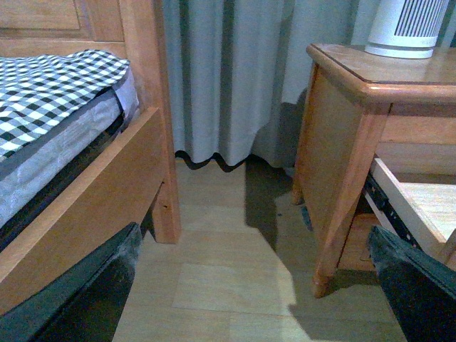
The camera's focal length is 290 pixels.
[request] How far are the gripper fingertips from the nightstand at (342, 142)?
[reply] About 43.7 cm.
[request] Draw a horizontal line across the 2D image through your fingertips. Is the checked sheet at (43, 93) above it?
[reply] Yes.
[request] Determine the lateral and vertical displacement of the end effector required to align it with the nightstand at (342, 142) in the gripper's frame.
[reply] 18.9 cm to the right, 12.7 cm down.
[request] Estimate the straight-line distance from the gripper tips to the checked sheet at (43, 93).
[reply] About 32.8 cm.
